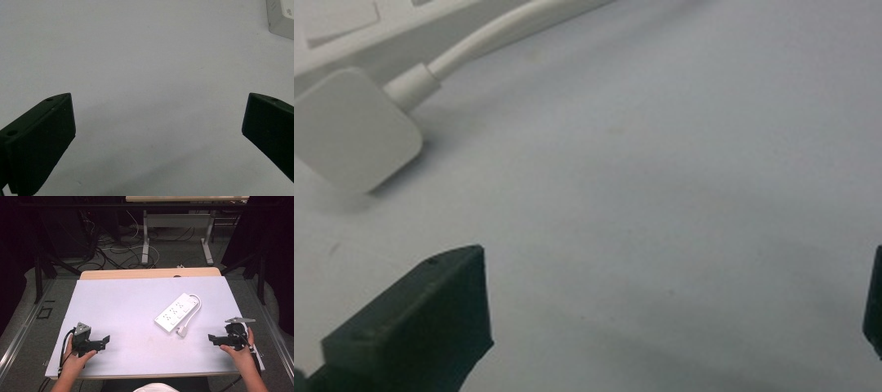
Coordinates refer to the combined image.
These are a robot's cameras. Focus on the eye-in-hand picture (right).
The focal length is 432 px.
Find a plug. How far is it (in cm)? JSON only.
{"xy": [350, 129], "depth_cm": 14.9}
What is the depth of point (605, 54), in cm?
18.4
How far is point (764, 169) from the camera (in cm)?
15.5
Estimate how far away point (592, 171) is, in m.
0.16
